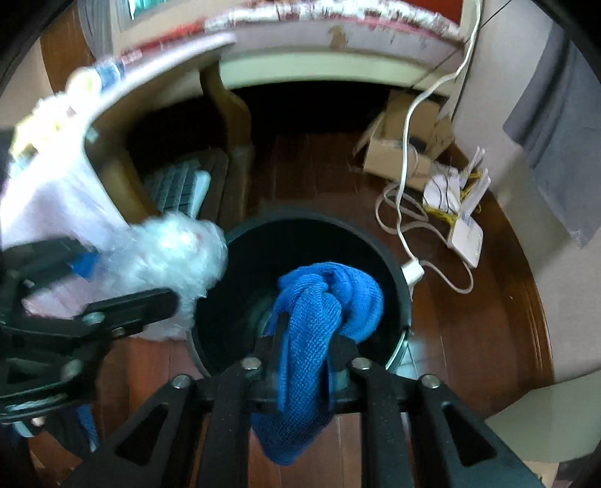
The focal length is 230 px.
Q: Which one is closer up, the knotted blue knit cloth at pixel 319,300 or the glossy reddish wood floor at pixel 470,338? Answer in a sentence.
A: From the camera's viewpoint, the closer of the knotted blue knit cloth at pixel 319,300 and the glossy reddish wood floor at pixel 470,338 is the knotted blue knit cloth.
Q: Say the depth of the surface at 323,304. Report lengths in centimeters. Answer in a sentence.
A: The range from the camera to the surface at 323,304 is 11 cm.
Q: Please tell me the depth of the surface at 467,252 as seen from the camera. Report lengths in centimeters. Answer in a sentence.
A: The camera is separated from the surface at 467,252 by 49 cm.
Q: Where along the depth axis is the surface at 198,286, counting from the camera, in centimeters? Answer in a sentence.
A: The distance from the camera to the surface at 198,286 is 11 cm.
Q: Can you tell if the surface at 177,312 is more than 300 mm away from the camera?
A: No
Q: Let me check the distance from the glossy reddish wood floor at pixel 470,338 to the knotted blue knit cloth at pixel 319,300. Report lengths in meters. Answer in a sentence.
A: The distance separating the glossy reddish wood floor at pixel 470,338 and the knotted blue knit cloth at pixel 319,300 is roughly 0.52 m.
